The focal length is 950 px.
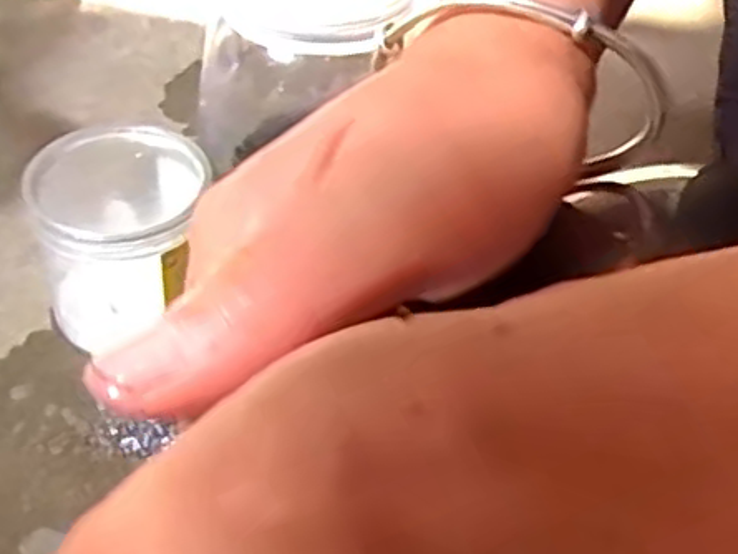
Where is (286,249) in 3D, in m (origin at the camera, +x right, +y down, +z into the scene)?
(-0.013, -0.004, 0.148)

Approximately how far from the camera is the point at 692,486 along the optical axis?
3.12 inches

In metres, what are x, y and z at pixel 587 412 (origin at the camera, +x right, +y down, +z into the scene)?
(0.019, 0.012, 0.083)

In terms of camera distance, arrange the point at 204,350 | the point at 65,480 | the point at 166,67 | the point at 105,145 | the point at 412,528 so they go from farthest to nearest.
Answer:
the point at 166,67 → the point at 105,145 → the point at 65,480 → the point at 204,350 → the point at 412,528

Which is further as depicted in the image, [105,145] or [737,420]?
[105,145]

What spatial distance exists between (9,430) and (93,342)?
2.27 inches

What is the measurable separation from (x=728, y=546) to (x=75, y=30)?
0.686m

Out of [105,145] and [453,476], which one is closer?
[453,476]

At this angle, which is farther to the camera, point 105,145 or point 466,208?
point 105,145

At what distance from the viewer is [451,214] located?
15.3 centimetres

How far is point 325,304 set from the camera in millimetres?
145

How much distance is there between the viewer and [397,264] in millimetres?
149

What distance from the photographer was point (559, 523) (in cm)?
7.9

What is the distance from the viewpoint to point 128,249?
0.418 meters

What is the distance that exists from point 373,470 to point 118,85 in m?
0.605

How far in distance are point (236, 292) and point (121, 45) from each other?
58.5 cm

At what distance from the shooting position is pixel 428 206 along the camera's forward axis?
0.496ft

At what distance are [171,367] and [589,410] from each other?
0.074 meters

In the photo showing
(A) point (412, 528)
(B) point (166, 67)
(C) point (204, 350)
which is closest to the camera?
(A) point (412, 528)

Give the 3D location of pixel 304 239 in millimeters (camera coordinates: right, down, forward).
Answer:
(-10, -6, 148)

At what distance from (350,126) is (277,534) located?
9.1 cm

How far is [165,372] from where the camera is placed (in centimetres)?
13.9

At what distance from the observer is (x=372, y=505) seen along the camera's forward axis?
0.082 m
